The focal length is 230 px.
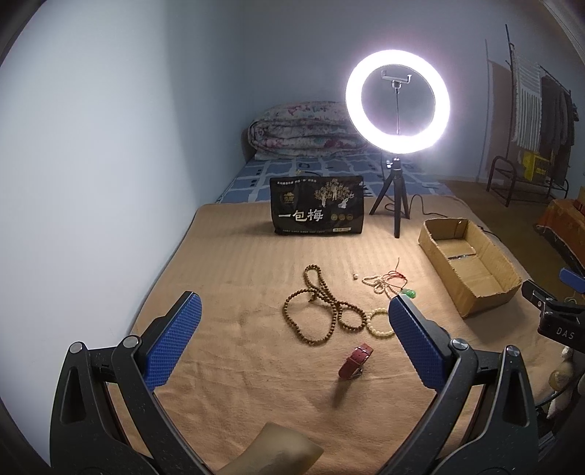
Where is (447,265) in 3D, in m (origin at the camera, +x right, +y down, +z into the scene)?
(0.304, 0.068, 0.366)

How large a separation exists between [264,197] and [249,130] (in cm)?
56.4

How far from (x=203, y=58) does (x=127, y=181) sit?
0.634m

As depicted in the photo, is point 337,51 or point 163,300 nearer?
point 163,300

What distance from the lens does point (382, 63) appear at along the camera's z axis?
0.376m

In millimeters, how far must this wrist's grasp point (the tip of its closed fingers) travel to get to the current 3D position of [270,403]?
240

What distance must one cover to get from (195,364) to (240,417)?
0.390 feet

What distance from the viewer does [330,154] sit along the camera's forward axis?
126.8 centimetres

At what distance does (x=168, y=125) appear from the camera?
514 millimetres

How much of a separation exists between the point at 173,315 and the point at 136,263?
444 mm

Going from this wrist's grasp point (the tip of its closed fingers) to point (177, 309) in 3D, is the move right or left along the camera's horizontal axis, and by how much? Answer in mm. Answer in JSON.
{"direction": "left", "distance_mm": 52}

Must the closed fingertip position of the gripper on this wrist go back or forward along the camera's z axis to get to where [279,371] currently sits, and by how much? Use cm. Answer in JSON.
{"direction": "forward", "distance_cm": 16.1}

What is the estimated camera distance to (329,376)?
0.279 meters

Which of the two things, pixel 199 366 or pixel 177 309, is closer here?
pixel 177 309

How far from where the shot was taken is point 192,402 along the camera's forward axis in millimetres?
239

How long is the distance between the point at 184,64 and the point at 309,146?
84.9 cm

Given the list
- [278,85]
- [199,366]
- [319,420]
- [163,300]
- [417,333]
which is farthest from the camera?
[278,85]

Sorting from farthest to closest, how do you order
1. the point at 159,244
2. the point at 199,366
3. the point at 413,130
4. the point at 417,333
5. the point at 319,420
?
1. the point at 159,244
2. the point at 413,130
3. the point at 199,366
4. the point at 319,420
5. the point at 417,333

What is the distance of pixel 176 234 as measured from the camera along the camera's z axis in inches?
23.24

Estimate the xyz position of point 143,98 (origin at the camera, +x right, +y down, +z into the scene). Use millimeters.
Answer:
(-364, -322, 387)

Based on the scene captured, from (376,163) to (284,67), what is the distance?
0.943 meters

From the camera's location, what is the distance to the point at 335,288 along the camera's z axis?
1.401ft

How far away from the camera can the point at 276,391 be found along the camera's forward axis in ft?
0.867

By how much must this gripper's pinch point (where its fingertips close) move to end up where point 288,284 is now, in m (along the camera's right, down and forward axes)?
(-0.009, 0.073, 0.313)

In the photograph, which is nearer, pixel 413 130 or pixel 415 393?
pixel 415 393

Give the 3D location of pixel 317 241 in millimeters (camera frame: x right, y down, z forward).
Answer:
(60, 26, 564)

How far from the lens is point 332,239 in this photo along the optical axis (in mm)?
563
